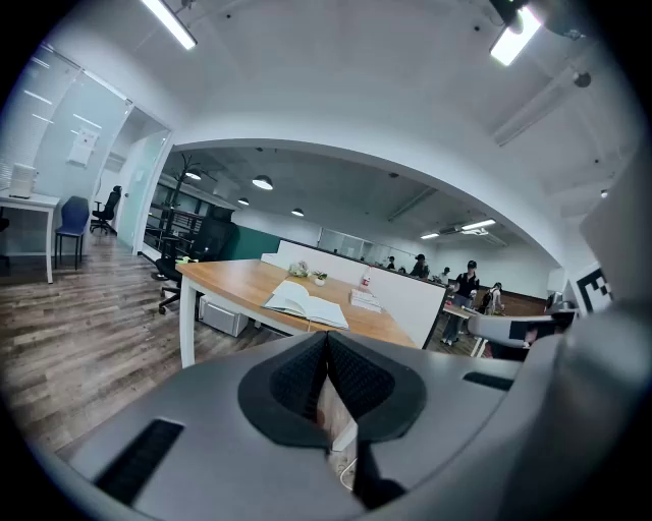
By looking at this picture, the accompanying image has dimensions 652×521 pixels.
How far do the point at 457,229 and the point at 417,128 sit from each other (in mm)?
3917

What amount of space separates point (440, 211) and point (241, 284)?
17.775ft

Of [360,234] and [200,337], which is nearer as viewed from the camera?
[200,337]

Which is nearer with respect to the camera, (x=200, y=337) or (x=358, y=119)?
(x=200, y=337)

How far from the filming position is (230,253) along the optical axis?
5.138 ft

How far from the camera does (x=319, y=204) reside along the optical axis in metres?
5.387

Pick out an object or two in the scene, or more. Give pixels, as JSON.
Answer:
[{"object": "open notebook", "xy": [307, 302]}]

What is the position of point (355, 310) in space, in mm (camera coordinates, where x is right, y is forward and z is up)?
(145, 686, -246)

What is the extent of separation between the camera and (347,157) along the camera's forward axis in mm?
1604

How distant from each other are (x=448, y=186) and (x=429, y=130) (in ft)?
2.538

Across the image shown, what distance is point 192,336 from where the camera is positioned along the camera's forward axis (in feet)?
1.826

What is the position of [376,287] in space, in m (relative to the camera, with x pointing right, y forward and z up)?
(0.490, 1.381, -0.275)

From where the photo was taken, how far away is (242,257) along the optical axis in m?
1.555

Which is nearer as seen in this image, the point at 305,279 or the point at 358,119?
the point at 305,279

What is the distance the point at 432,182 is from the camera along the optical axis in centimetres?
148.6

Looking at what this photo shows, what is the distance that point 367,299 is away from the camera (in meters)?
0.823

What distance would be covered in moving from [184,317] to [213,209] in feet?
4.821

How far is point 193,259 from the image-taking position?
1324 millimetres
